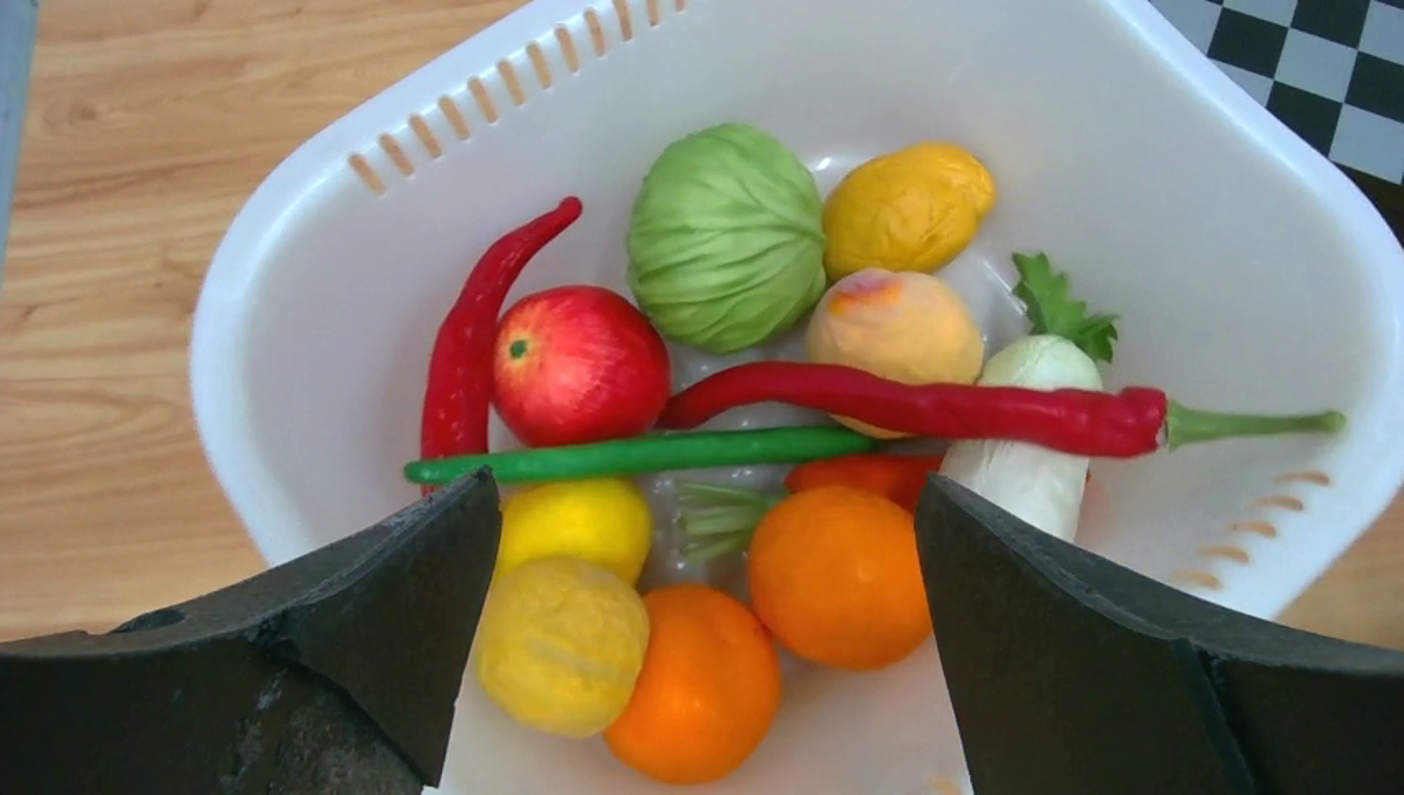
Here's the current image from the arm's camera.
The cabbage at 729,206 lies at roughly 11.1 inches from the camera.
The cabbage at 729,206 has a width of 3.3 inches.
The width of the red apple at 581,373 is 2.9 inches.
The red chilli at 1123,423 sits 9.6 inches from the camera.
